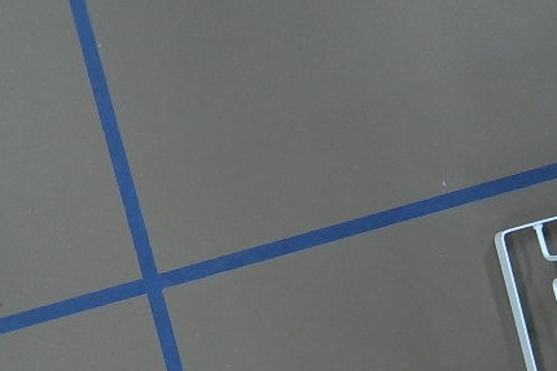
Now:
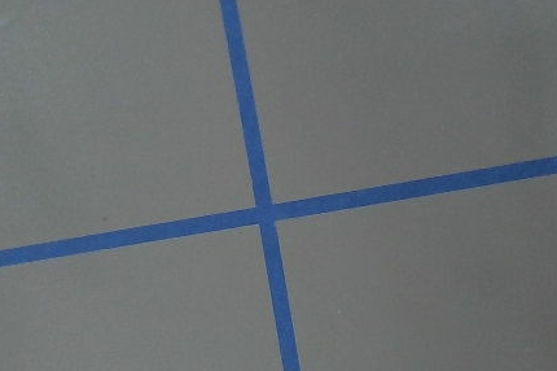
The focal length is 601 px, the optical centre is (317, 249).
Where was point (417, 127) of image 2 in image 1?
[282, 191]
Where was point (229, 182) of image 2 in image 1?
[116, 257]
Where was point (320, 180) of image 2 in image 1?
[200, 247]
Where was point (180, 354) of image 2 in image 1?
out of view
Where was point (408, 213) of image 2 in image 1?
[283, 268]
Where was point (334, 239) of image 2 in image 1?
[218, 299]
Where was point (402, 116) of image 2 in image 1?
[267, 182]
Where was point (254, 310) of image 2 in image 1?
out of view
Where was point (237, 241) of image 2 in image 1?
[128, 312]
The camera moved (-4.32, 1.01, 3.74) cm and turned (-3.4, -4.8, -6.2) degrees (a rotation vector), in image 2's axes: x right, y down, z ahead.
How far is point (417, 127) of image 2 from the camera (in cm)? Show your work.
In image 1: (282, 191)
Lens distortion: small
With the camera's turn undone = (282, 191) rotated by (3.4, 4.8, 6.2) degrees = (341, 154)
Shift in x = 341 − 417 = -76 px
Pixels from centre = 341 − 317 = 24 px
Depth = (focal length × move right − pixels from centre × move ahead) / shift = (601 × (-4.32) − 24 × 3.74) / (-76) = (-2596.32 − 89.76) / (-76) = -2686.08 / (-76) = 35.3 cm
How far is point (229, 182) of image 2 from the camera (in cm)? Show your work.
In image 1: (116, 257)
Lens distortion: small
With the camera's turn undone = (116, 257) rotated by (3.4, 4.8, 6.2) degrees = (172, 203)
Shift in x = 172 − 229 = -57 px
Pixels from centre = 172 − 317 = -145 px
Depth = (focal length × move right − pixels from centre × move ahead) / shift = (601 × (-4.32) − (-145) × 3.74) / (-57) = (-2596.32 − (-542.3)) / (-57) = -2054.02 / (-57) = 36.0 cm
